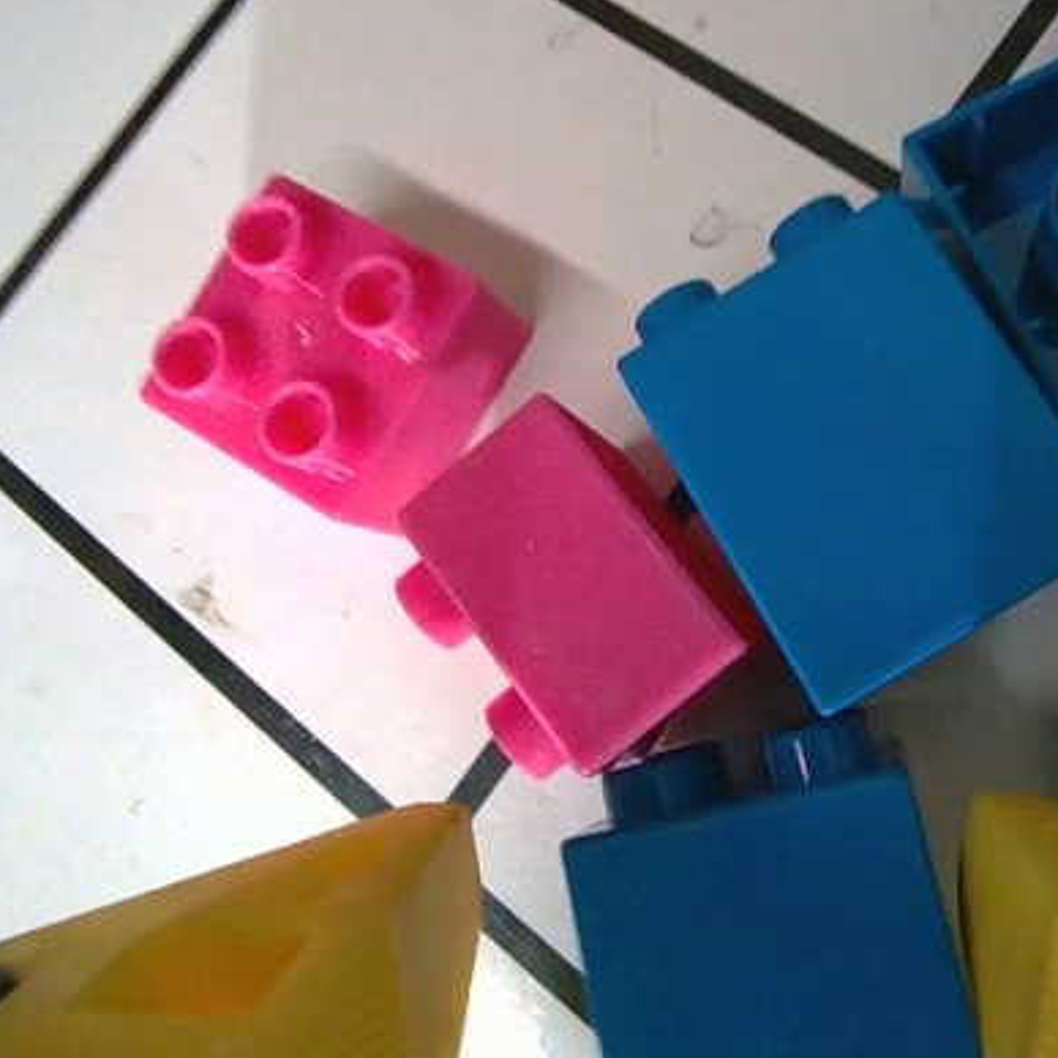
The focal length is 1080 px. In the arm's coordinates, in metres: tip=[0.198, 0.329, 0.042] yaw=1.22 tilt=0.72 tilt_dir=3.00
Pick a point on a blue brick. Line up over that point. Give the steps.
Blue brick: pixel (759, 942)
Spot straight below the gripper: (712, 856)
Error right in the image ≈ 0.003 m
Error up in the image ≈ -0.006 m
Image right, in the arm's axes = (cos(yaw), sin(yaw)) = (cos(1.22), sin(1.22)) = (0.344, 0.939)
Image up, in the arm's axes = (-sin(yaw), cos(yaw)) = (-0.939, 0.344)
Move = error right * image right + error up * image up = 0.003 * (0.344, 0.939) + (-0.006) * (-0.939, 0.344) = (0.007, 0.001) m
Goal = tip + move = (0.198, 0.329) + (0.007, 0.001) = (0.205, 0.330) m
Distance to move = sqrt(0.007^2 + 0.001^2) = 0.007 m
Lined up already (within 0.02 m)? 0.007 < 0.02, so yes
